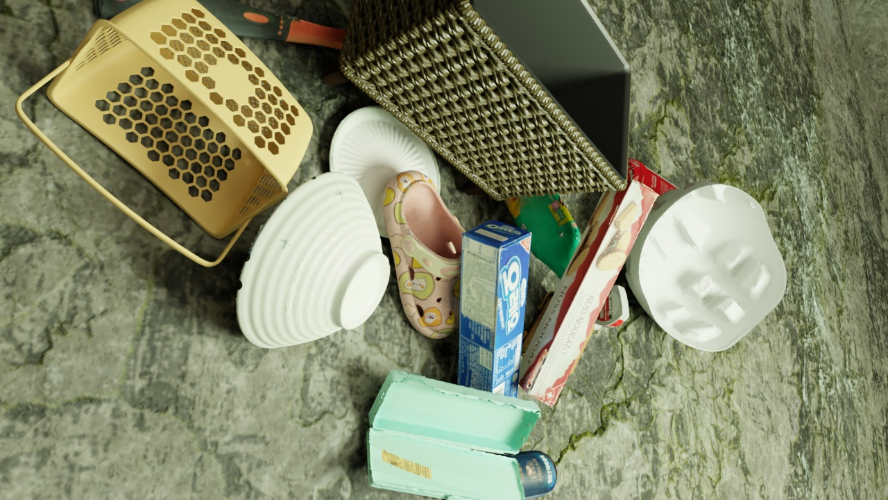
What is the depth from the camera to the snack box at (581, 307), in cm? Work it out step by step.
Edge pixels: (641, 183), (529, 395)
Actual span across the line of sight ≈ 28.3 cm
Span in the image = √((641 - 529)² + (395 - 183)²) = 240 px
Focal length ≈ 640 px
Distance from the camera = focal length × actual span / span in the image = 640 × 28.3 / 240 = 75.5 cm
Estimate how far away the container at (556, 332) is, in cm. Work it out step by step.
Edge pixels: (587, 280), (535, 384)
Actual span across the line of sight ≈ 15.6 cm
Span in the image = √((587 - 535)² + (384 - 280)²) = 116 px
Distance from the camera = focal length × actual span / span in the image = 640 × 15.6 / 116 = 86.1 cm
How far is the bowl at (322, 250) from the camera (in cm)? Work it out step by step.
Edge pixels: (318, 175), (317, 340)
Actual span across the line of sight ≈ 14.9 cm
Span in the image = √((318 - 317)² + (340 - 175)²) = 165 px
Distance from the camera = focal length × actual span / span in the image = 640 × 14.9 / 165 = 57.8 cm
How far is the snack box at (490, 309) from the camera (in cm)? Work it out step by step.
Edge pixels: (498, 221), (486, 390)
Actual span across the line of sight ≈ 18.9 cm
Span in the image = √((498 - 486)² + (390 - 221)²) = 169 px
Distance from the camera = focal length × actual span / span in the image = 640 × 18.9 / 169 = 71.6 cm
